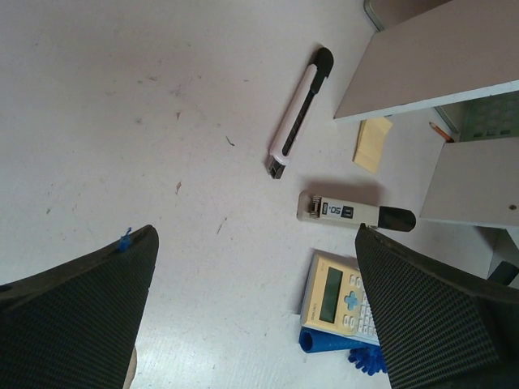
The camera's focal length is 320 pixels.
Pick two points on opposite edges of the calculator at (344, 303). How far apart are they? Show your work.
Physical size ≈ 10.0 cm
Endpoints: (338, 335), (353, 258)
Apparent size = √((353 − 338)² + (335 − 258)²) = 78 px
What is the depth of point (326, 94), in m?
0.381
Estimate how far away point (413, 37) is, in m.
0.359
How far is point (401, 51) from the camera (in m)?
0.362
